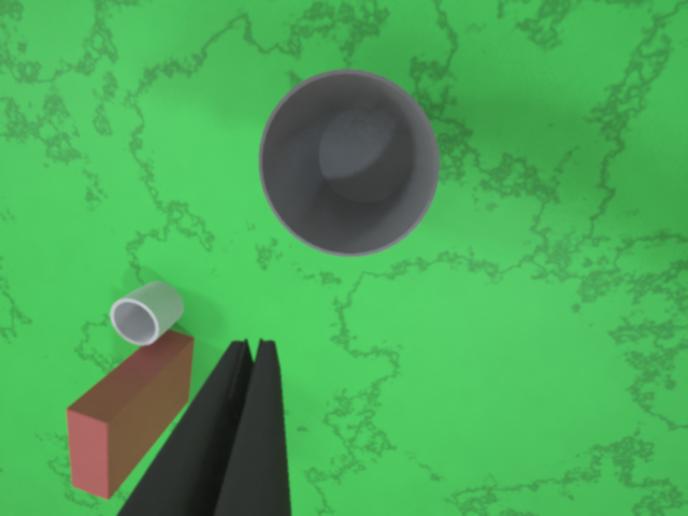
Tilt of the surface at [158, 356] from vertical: 0°
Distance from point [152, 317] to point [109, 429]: 11 centimeters
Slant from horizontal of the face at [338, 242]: 83°
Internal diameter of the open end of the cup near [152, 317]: 4 centimeters
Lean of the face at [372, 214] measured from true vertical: 12°
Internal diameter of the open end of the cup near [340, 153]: 9 centimeters
